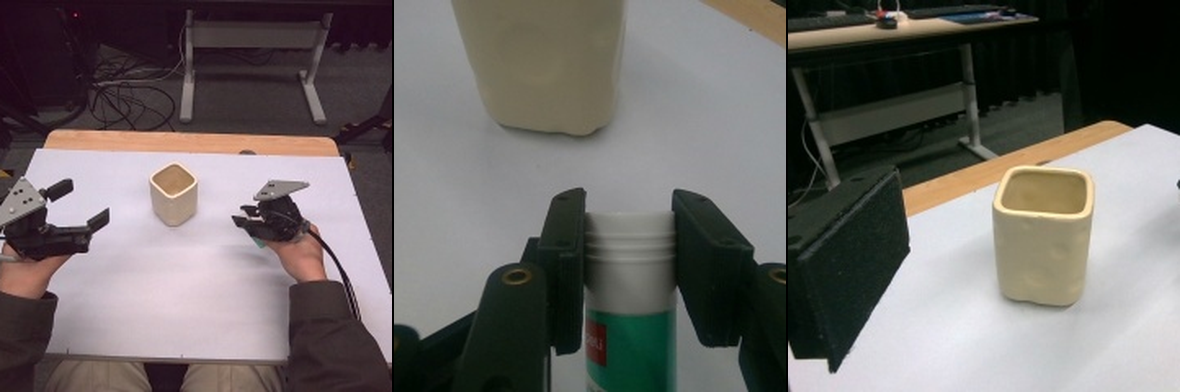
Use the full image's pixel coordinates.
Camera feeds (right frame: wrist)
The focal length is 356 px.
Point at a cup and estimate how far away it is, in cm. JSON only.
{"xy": [1043, 235], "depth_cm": 28.4}
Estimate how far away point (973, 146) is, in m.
2.046
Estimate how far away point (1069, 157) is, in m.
0.598
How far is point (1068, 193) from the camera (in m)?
0.346
